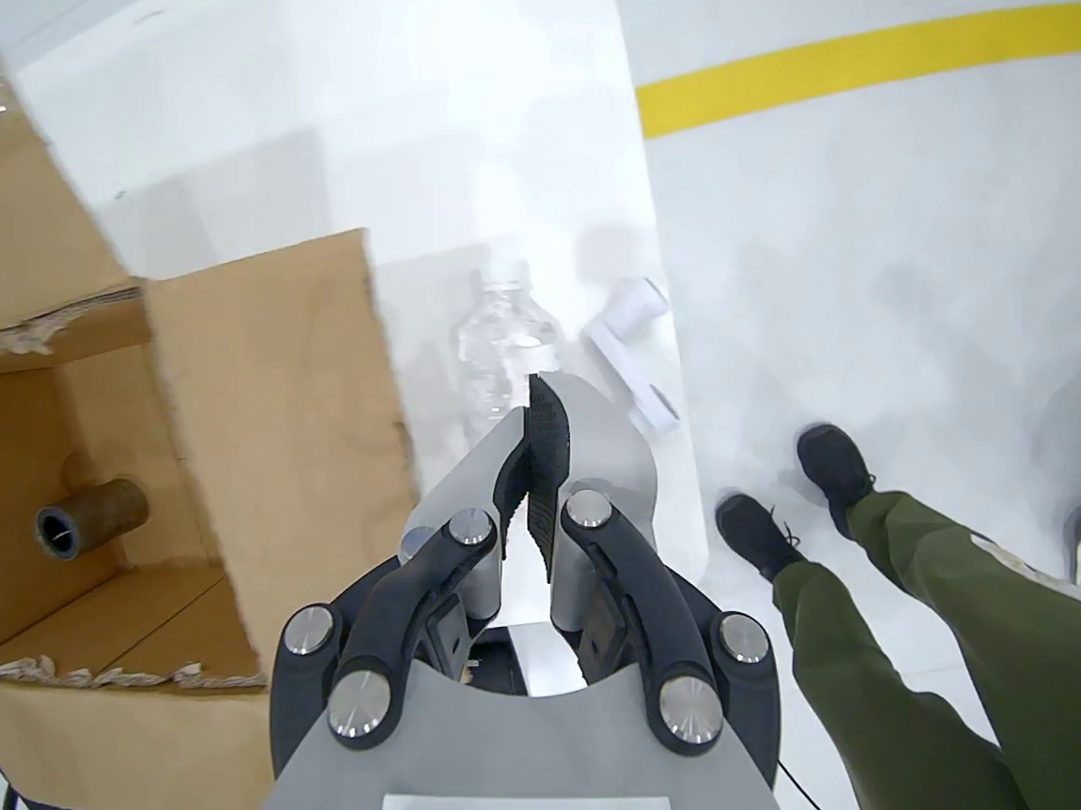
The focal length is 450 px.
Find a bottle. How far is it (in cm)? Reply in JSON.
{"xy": [505, 344], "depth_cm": 35.9}
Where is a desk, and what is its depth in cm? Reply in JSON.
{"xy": [390, 130], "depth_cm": 33.5}
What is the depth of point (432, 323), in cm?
36.2
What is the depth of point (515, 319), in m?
0.355
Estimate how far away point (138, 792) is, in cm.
27.8
